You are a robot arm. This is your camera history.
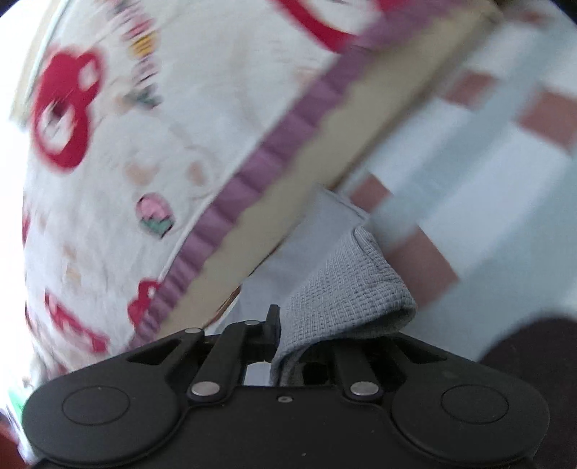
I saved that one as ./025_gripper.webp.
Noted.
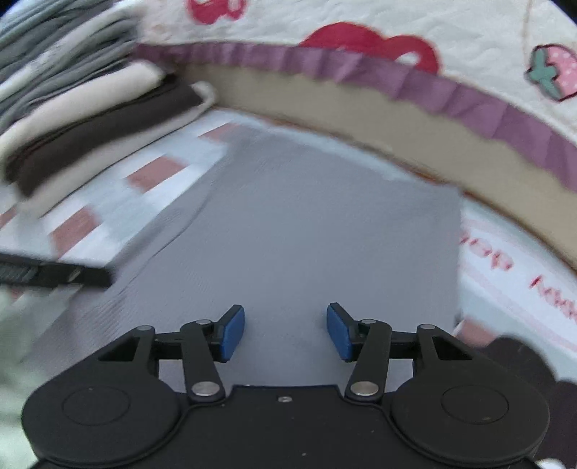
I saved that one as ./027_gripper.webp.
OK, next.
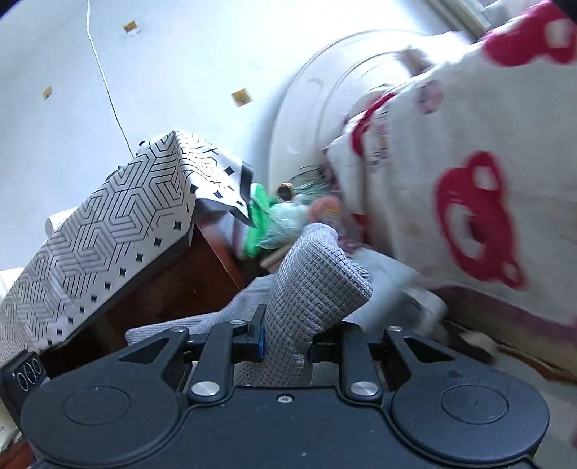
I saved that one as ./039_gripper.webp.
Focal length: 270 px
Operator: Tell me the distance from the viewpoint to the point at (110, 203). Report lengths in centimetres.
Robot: 46.0cm
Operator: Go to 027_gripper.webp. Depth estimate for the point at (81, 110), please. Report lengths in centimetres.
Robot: 23.9cm
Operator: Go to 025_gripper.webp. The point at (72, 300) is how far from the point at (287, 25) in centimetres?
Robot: 68.7cm
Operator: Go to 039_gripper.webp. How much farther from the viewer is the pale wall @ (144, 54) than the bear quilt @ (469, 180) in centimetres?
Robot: 54.5cm
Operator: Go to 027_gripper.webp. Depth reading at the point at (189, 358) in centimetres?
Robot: 7.0cm
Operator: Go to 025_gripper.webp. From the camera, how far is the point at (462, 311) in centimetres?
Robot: 15.2cm
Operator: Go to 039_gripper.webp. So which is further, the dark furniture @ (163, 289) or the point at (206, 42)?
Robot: The point at (206, 42)
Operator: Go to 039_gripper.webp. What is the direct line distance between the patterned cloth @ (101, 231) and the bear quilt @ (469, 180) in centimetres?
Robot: 70.3cm
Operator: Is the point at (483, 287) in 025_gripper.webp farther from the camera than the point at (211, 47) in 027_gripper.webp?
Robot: No
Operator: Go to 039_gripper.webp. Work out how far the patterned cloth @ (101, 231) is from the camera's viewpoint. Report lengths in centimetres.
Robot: 46.4cm
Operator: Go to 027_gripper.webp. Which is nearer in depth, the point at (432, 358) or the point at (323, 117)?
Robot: The point at (432, 358)
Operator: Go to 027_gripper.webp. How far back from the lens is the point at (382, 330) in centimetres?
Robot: 9.1cm
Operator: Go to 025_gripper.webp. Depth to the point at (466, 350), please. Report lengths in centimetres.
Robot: 13.5cm
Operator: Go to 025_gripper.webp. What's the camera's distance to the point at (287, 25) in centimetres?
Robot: 24.0cm
